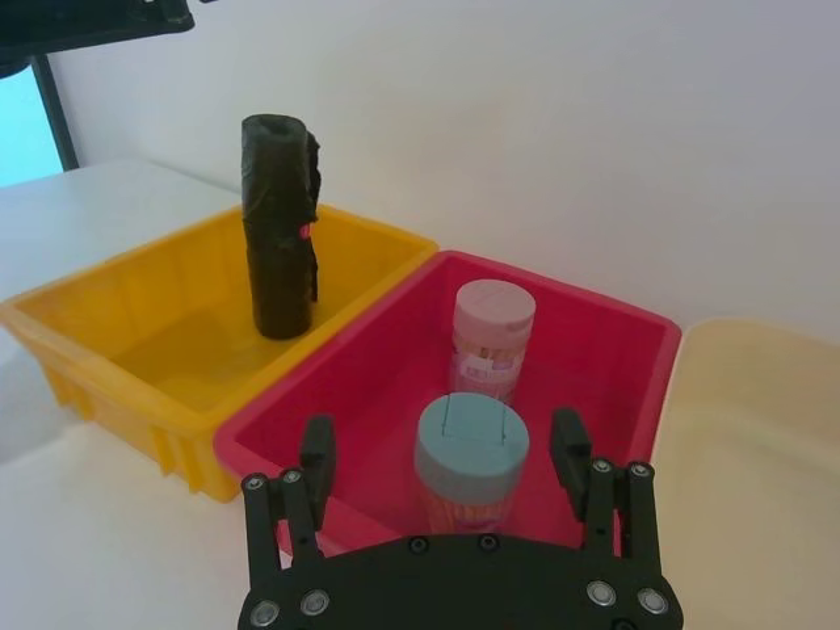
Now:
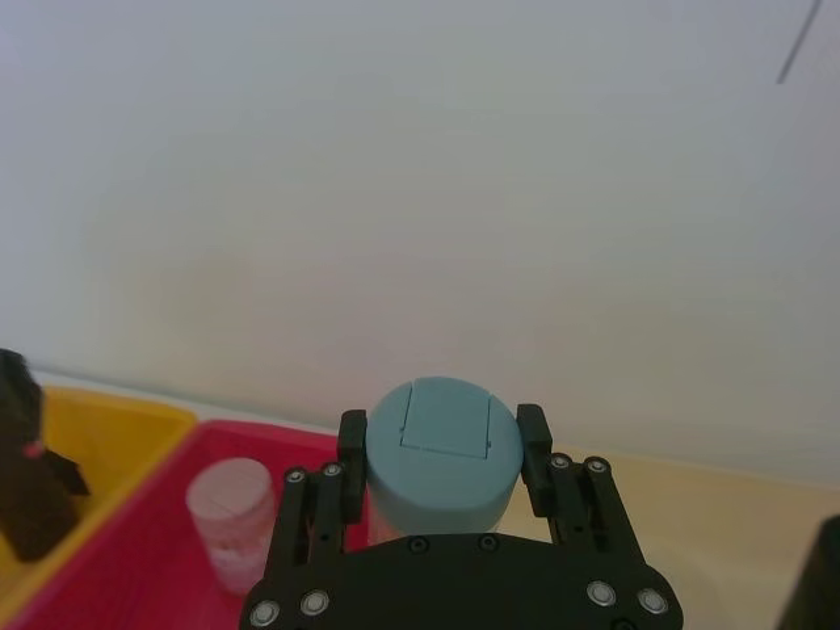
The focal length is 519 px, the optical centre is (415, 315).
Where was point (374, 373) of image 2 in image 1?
[608, 248]
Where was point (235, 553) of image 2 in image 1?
[491, 364]
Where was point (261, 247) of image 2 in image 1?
[534, 88]
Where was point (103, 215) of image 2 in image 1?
[369, 40]
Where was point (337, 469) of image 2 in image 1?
on the gripper
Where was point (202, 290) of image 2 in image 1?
[449, 132]
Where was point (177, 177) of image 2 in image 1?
[468, 0]
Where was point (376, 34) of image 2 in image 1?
out of view
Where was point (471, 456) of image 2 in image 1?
moved
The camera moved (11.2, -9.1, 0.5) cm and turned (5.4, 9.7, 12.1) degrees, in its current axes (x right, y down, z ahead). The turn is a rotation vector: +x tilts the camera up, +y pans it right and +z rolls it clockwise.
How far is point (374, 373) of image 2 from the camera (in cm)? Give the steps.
In image 1: (608, 248)
Lens distortion: small
Without the rotation = (608, 248) rotated by (-5.4, -9.7, -12.1) degrees = (500, 271)
Shift in x = 500 - 374 = 126 px
Pixels from centre = 500 - 415 = 85 px
Depth = (focal length · move right - pixels from centre · move ahead) / shift = (519 · 11.2 - 85 · 0.5) / 126 = (5812.8 - 42.5) / 126 = 5770.3 / 126 = 45.8 cm
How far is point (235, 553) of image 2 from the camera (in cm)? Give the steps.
In image 1: (491, 364)
Lens distortion: small
Without the rotation = (491, 364) rotated by (-5.4, -9.7, -12.1) degrees = (417, 405)
Shift in x = 417 - 235 = 182 px
Pixels from centre = 417 - 415 = 2 px
Depth = (focal length · move right - pixels from centre · move ahead) / shift = (519 · 11.2 - 2 · 0.5) / 182 = (5812.8 - 1) / 182 = 5811.8 / 182 = 31.9 cm
